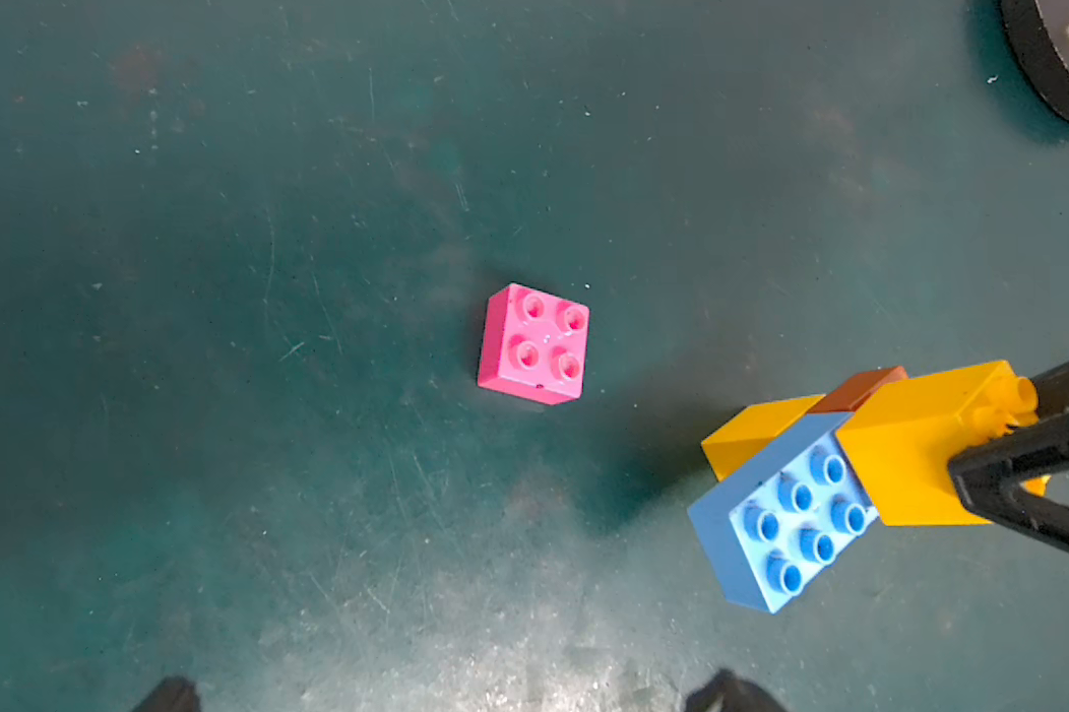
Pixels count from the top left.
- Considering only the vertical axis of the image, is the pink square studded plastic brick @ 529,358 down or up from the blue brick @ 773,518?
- up
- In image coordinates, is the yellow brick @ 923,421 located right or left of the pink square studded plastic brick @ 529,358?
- right
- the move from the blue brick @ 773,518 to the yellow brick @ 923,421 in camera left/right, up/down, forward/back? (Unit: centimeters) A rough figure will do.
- 4 centimetres right, then 3 centimetres up, then 1 centimetre back
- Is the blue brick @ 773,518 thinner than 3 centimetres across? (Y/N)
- N
